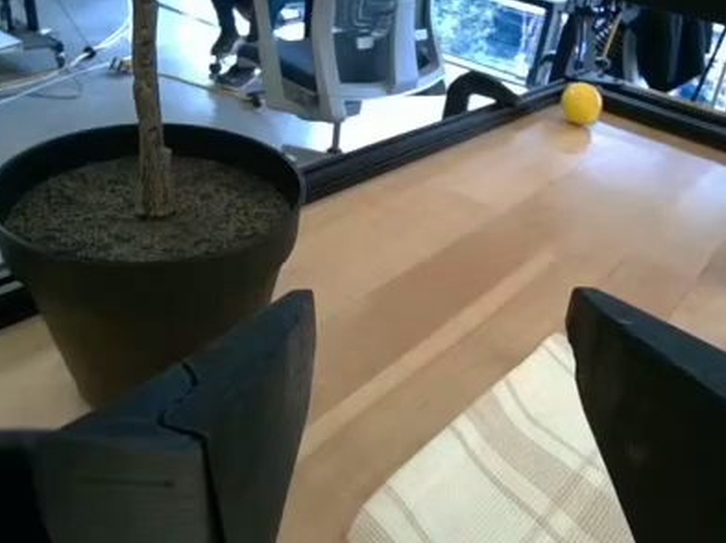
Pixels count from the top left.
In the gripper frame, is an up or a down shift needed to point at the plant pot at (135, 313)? Down
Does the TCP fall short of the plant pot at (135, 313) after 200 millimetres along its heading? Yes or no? No
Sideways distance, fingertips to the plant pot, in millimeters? Left 92 millimetres
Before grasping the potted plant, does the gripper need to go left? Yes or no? Yes
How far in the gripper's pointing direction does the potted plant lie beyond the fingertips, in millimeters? About 120 millimetres
